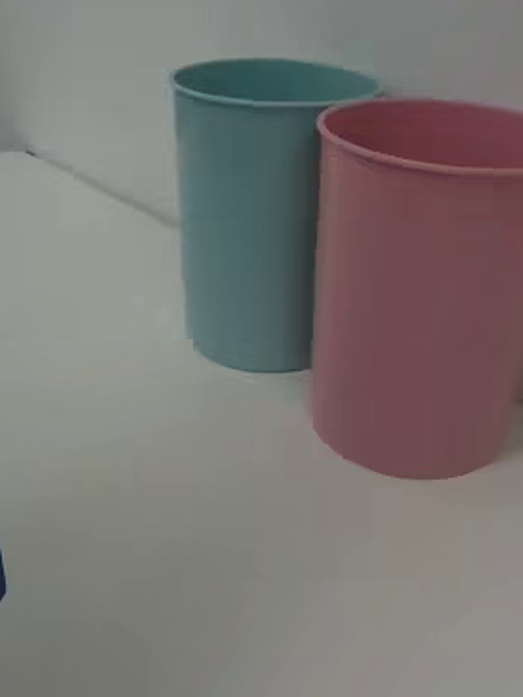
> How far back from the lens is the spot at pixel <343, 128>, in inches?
It's about 20 in away.
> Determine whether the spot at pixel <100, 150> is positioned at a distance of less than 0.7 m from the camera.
no
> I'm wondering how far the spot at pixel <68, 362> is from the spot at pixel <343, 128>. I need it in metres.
That's roughly 0.29 m.
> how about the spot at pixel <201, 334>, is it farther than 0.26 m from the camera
yes
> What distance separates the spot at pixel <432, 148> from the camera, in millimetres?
It's roughly 532 mm from the lens.
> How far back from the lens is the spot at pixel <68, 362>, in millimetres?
It's 601 mm away.
